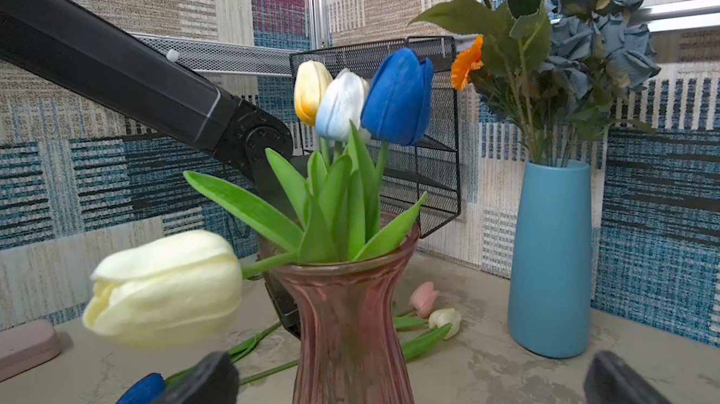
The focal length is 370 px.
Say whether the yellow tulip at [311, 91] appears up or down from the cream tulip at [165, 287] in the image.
up

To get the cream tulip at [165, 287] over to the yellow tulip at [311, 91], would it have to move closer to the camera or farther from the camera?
farther

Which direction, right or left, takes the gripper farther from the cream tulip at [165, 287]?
right

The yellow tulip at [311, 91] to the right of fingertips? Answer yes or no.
no

